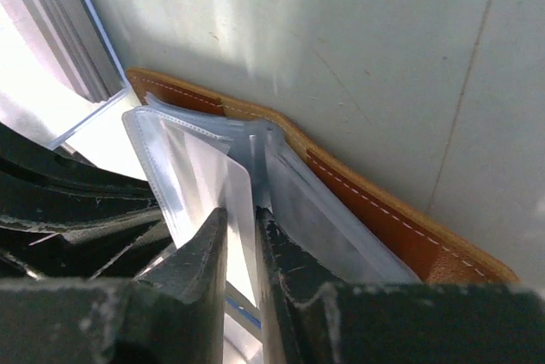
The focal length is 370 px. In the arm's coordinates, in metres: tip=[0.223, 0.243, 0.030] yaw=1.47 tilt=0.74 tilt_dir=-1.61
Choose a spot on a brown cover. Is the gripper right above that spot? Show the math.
Brown cover: pixel (444, 259)
Spot straight below the gripper: (270, 185)
Error right in the image ≈ 0.065 m
Error up in the image ≈ 0.036 m (measured parallel to the ground, though from here the point appears below the landing spot)
Image right, in the arm's axes = (cos(yaw), sin(yaw)) = (cos(1.47), sin(1.47)) = (0.101, 0.995)
Image up, in the arm's axes = (-sin(yaw), cos(yaw)) = (-0.995, 0.101)
Move = error right × image right + error up × image up = 0.065 × (0.101, 0.995) + 0.036 × (-0.995, 0.101) = (-0.029, 0.068) m
New position = tip + move = (0.223, 0.243) + (-0.029, 0.068) = (0.194, 0.311) m
Distance to move = √((-0.029)² + 0.068²) = 0.074 m
Lined up (within 0.02 m)? 0.074 ≥ 0.02, so no
